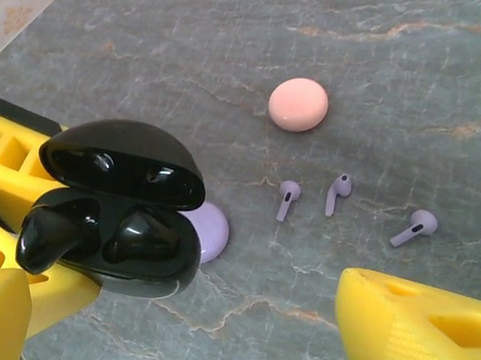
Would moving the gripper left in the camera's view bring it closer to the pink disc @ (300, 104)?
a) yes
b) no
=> b
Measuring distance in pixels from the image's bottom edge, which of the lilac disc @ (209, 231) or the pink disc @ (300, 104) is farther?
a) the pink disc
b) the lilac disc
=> a
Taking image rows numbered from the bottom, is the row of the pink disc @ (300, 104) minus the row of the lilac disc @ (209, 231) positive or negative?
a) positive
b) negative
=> a
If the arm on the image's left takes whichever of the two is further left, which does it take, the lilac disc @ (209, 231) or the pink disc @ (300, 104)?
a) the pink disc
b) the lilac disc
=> b
